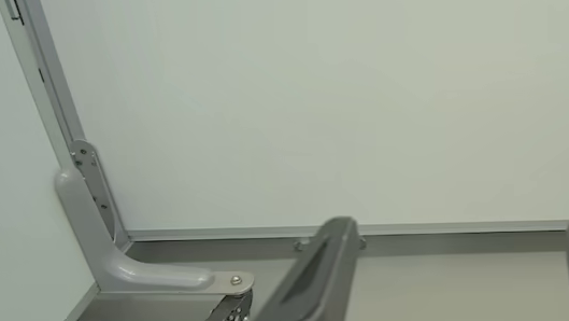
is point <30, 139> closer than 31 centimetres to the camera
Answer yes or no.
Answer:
No
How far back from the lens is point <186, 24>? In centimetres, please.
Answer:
Its depth is about 76 centimetres.
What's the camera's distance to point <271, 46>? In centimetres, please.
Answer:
It's 75 centimetres away.
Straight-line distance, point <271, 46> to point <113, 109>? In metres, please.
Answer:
Around 0.25 metres.
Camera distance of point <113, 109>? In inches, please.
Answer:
33 inches.
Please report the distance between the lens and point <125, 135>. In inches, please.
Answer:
I'd estimate 34 inches.
